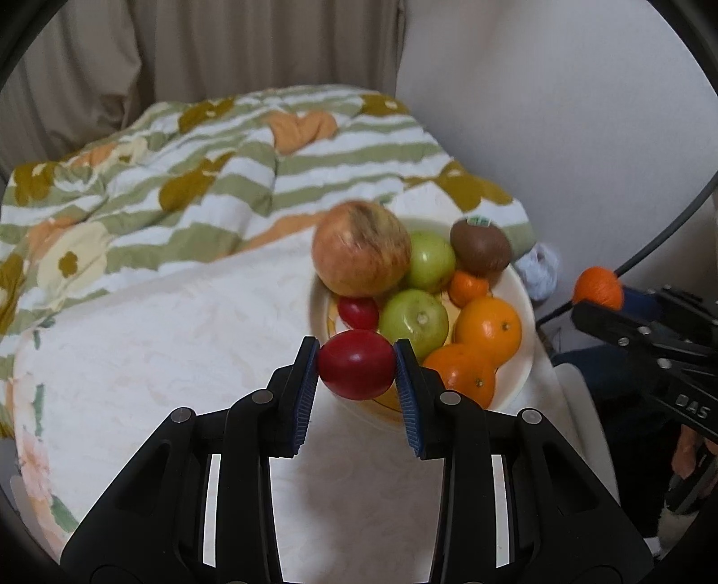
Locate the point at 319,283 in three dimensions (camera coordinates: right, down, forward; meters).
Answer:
(-0.030, 0.007, 0.218)

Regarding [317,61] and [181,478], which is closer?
[181,478]

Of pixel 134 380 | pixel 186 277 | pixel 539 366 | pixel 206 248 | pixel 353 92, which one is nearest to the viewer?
pixel 134 380

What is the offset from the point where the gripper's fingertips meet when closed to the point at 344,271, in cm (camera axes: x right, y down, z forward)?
(-0.8, -3.7, 4.0)

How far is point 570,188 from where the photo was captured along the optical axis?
51.2cm

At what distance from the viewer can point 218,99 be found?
2.911 feet

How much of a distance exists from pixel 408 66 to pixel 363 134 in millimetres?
564

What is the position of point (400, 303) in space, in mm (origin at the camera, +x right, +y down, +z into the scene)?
(29, 20, 188)

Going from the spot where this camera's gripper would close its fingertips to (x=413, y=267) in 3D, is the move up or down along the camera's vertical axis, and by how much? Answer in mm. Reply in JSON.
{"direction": "up", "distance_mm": 40}

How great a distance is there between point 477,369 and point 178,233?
48.8 centimetres

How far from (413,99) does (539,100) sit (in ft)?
2.052

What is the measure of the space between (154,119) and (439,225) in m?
1.095

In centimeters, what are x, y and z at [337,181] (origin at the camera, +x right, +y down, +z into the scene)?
(-4.7, -21.5, 61.0)

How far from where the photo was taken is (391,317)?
0.613 ft

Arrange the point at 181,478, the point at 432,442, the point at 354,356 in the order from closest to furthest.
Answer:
the point at 181,478, the point at 432,442, the point at 354,356

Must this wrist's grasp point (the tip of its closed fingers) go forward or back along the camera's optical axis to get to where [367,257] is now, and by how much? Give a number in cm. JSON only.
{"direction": "forward", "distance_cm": 3.5}

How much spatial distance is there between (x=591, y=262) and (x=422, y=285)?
608mm

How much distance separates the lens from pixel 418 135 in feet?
2.394

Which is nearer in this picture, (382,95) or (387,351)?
(387,351)

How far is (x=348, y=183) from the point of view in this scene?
59.0cm

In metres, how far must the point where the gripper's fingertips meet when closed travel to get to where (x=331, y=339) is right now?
0.024

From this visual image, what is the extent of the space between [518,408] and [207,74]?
4.669 ft

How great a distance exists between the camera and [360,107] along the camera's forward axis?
2.670 ft

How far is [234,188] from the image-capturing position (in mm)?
482

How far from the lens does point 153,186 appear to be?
20.38 inches

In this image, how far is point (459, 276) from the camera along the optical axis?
0.229 meters

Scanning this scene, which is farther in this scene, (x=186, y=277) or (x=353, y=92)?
(x=353, y=92)
